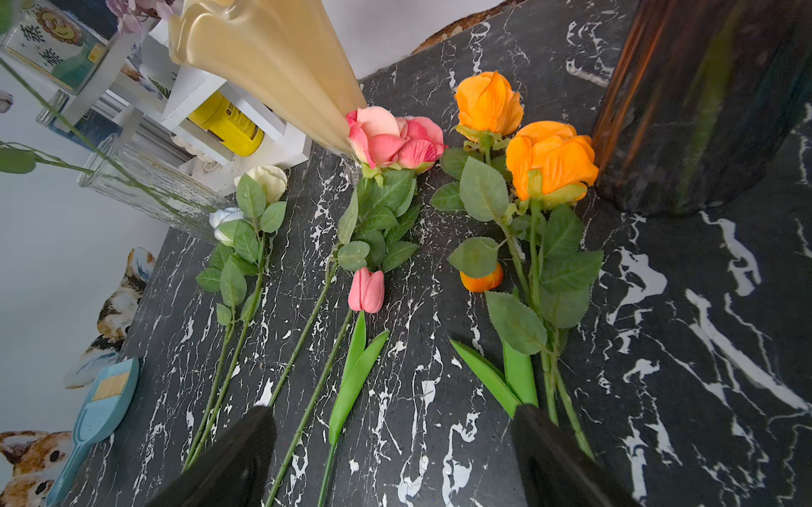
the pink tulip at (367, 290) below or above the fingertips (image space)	above
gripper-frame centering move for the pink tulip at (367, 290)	1.3 inches left and 2.8 inches down
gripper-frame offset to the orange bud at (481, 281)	2.7 inches right, 1.6 inches down and 5.9 inches forward
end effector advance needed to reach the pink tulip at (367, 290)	7.3 inches
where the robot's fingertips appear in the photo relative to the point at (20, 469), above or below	above
